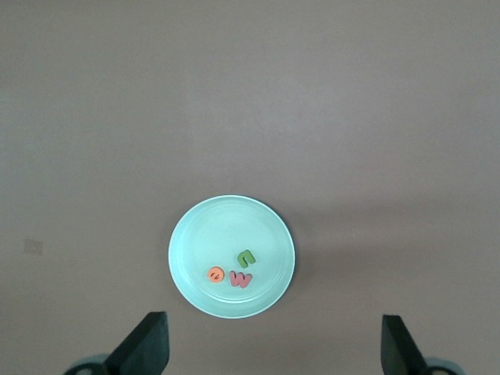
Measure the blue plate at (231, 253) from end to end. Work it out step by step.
Physical span ≈ 19.7 cm
Edge pixels: (169, 256), (294, 256)
Apparent span = 294 − 169 = 125 px
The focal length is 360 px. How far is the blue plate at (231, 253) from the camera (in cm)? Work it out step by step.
Depth = focal length × physical span ÷ apparent span = 360 × 19.7 ÷ 125 = 56.7 cm
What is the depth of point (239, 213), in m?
0.579
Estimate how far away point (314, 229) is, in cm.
58.5
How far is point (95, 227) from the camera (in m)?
0.589
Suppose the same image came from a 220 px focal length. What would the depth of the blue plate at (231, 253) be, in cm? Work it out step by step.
Depth = focal length × physical span ÷ apparent span = 220 × 19.7 ÷ 125 = 34.7 cm
